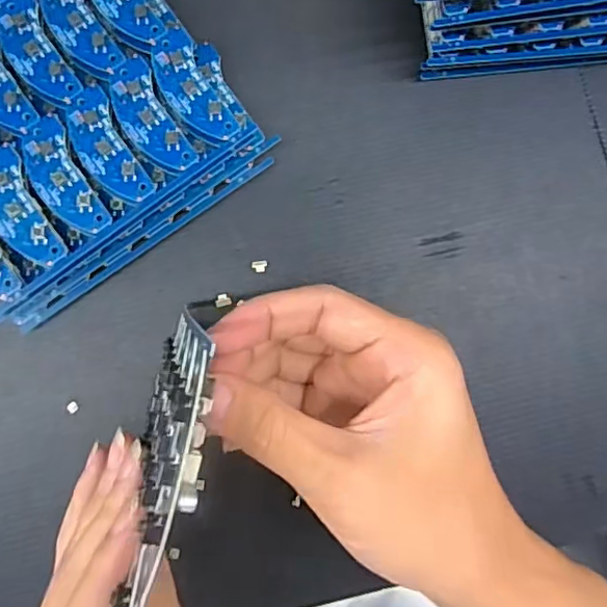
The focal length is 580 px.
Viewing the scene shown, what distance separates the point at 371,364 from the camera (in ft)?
0.656

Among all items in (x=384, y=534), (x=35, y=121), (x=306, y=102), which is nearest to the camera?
(x=384, y=534)

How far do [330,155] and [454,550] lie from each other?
7.91 inches

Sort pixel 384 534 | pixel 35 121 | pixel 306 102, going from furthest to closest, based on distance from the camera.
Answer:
pixel 306 102 > pixel 35 121 > pixel 384 534

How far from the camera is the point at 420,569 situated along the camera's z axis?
0.194 meters

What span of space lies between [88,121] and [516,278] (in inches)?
9.53

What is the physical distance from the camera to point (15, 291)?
281mm

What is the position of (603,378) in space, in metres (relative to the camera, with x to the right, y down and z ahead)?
(0.162, 0.035, 0.327)

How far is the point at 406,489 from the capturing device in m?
0.191

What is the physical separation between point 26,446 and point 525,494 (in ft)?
0.854

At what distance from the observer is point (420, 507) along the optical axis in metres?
0.192

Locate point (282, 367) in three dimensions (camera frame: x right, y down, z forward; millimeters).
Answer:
(-9, 21, 233)

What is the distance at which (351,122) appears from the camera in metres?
0.314

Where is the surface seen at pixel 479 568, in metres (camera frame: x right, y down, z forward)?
(0.054, 0.078, 0.197)

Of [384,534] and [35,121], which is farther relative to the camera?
[35,121]

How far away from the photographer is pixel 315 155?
31.3 centimetres

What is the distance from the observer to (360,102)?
0.314 m

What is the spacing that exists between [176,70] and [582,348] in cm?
26.3

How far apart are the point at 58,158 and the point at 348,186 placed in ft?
0.499

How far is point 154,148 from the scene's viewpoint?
0.918ft

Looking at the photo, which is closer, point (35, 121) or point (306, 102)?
point (35, 121)

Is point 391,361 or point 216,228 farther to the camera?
point 216,228

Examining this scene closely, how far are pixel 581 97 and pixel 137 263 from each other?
26.9 centimetres
